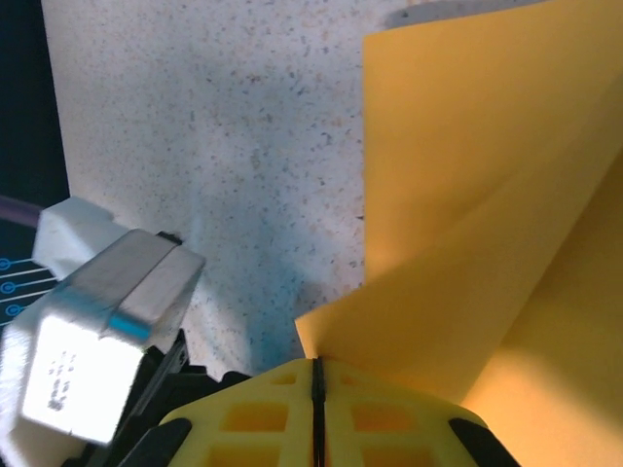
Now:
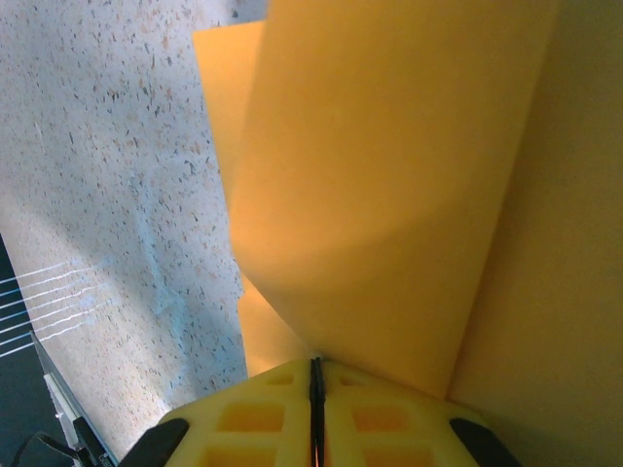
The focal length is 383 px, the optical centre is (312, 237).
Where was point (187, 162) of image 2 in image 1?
[324, 134]
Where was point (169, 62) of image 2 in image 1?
[325, 51]
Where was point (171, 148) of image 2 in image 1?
[309, 122]
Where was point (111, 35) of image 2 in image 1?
[265, 29]
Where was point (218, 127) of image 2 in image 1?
[369, 104]
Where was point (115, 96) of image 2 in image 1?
[255, 80]
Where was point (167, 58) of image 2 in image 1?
[324, 48]
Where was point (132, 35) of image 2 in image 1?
[290, 29]
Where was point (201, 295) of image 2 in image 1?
[311, 252]
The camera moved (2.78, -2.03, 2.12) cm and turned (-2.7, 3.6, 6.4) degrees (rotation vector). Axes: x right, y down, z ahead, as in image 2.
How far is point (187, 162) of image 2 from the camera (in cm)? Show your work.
Match in image 1: (324, 134)
Lens distortion: small
With the camera's turn undone = (324, 134) rotated by (2.7, -3.6, -6.4) degrees = (287, 115)
Parallax in x = 287 − 187 = 100 px
Pixels from centre = 287 − 312 = -25 px
Depth = (focal length × move right − pixels from centre × move ahead) / parallax = (383 × 2.78 − (-25) × 2.12) / 100 = (1064.74 − (-53)) / 100 = 1117.74 / 100 = 11.2 cm
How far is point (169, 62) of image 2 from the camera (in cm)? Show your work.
Match in image 1: (325, 51)
Lens distortion: small
With the camera's turn undone = (325, 51) rotated by (2.7, -3.6, -6.4) degrees = (279, 29)
Parallax in x = 279 − 169 = 110 px
Pixels from centre = 279 − 312 = -33 px
Depth = (focal length × move right − pixels from centre × move ahead) / parallax = (383 × 2.78 − (-33) × 2.12) / 110 = (1064.74 − (-69.96)) / 110 = 1134.7 / 110 = 10.3 cm
